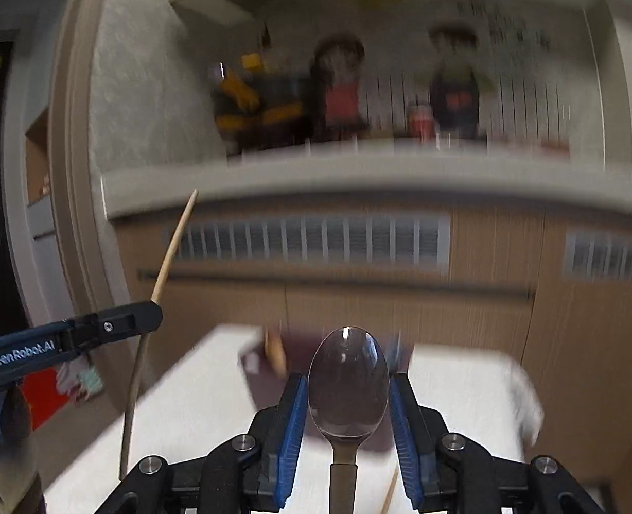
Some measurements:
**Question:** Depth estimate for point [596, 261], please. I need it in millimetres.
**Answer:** around 363 mm

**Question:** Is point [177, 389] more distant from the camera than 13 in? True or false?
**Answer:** true

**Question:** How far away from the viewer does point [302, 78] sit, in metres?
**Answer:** around 0.676 m

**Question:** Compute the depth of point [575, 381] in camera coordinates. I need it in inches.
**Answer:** around 16.2 in

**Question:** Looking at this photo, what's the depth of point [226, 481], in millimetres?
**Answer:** around 60 mm

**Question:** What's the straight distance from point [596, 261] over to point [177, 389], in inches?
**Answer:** around 28.2 in

